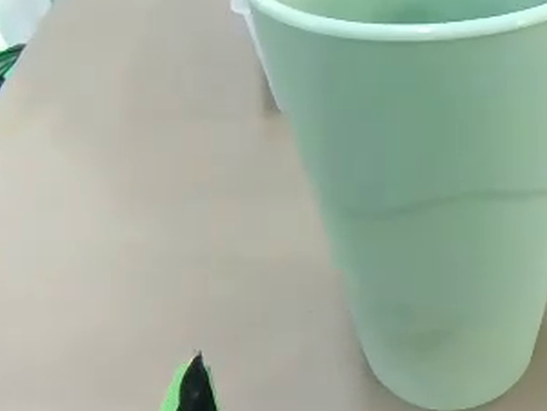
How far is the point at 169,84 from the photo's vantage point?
1.372ft

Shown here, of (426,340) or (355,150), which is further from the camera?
(426,340)

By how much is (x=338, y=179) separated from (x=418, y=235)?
23mm

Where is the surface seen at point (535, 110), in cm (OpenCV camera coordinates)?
(5.2, -1.9, 12.3)

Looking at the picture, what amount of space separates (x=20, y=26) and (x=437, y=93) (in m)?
0.800

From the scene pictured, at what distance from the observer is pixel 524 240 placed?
6.13 inches

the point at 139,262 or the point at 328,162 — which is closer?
the point at 328,162

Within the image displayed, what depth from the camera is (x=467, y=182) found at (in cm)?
13.5

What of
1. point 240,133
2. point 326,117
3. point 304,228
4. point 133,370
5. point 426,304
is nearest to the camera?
point 326,117

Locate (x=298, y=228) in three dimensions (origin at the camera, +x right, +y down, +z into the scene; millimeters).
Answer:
(11, 10, 303)

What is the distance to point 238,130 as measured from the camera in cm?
36.8

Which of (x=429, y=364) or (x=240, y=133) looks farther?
(x=240, y=133)

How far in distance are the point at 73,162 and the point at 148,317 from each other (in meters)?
0.135

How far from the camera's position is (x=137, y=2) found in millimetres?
523

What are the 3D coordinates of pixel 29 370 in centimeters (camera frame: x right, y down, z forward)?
(-11.0, 7.3, 27.7)

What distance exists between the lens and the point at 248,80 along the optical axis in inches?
15.77

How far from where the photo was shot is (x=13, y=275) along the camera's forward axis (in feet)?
1.058

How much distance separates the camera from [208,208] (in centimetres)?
32.6

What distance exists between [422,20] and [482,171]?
68mm

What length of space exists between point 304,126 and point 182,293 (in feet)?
0.533

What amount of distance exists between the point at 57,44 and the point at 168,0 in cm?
9.6

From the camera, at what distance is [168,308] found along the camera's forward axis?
28.7 centimetres

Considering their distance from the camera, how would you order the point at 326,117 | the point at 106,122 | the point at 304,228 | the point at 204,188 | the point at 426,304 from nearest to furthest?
the point at 326,117
the point at 426,304
the point at 304,228
the point at 204,188
the point at 106,122
